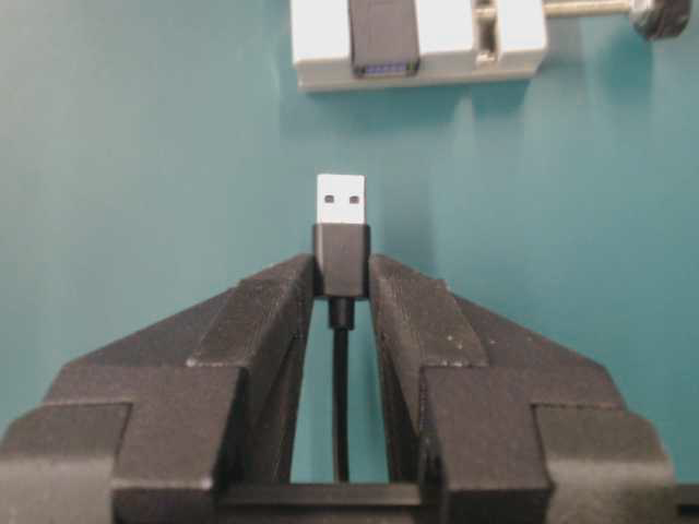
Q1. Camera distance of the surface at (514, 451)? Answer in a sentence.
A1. The camera is separated from the surface at (514, 451) by 72 mm.

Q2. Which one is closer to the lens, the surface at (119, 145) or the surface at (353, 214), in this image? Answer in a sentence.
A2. When the surface at (119, 145) and the surface at (353, 214) are compared by distance to the camera, the closer is the surface at (353, 214).

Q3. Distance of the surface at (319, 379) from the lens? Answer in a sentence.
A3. The distance from the camera to the surface at (319, 379) is 189 mm.

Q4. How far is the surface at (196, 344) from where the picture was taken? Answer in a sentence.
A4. Seen from the camera, the surface at (196, 344) lies at a depth of 93 mm.

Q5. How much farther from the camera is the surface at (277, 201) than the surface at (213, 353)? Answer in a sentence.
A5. Compared with the surface at (213, 353), the surface at (277, 201) is farther from the lens by 110 mm.

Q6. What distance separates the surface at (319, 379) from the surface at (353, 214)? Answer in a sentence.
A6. The direct distance between the surface at (319, 379) and the surface at (353, 214) works out to 48 mm.

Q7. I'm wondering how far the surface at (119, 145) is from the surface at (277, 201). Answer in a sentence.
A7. The real-world distance between the surface at (277, 201) and the surface at (119, 145) is approximately 49 mm.

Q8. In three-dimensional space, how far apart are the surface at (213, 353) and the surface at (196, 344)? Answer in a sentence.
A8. As the crow flies, the surface at (213, 353) to the surface at (196, 344) is 4 mm.

